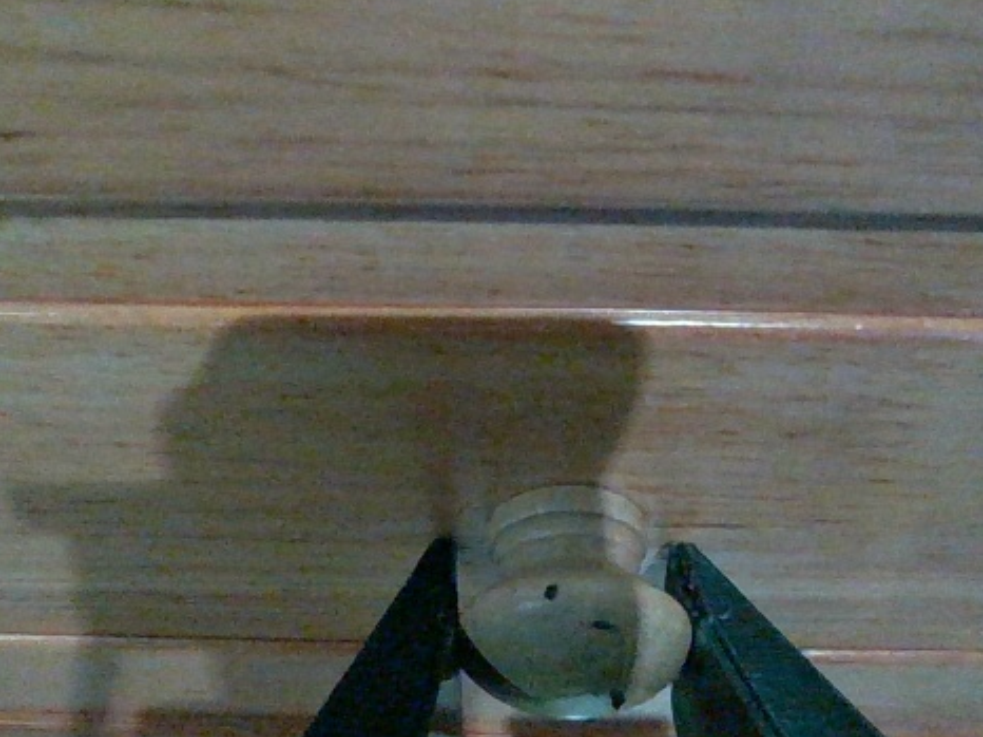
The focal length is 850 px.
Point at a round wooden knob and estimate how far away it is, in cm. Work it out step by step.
Location: (570, 619)
Opposite edges: (566, 486), (580, 714)
Span in pixels = sqrt((580 - 566)**2 + (714 - 486)**2) = 228 px
Physical span ~ 2.2 cm
Distance = focal length * physical span / span in pixels = 850 * 2.2 / 228 = 8.2 cm
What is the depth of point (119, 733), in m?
0.150
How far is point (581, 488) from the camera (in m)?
0.087
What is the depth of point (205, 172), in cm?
6.3
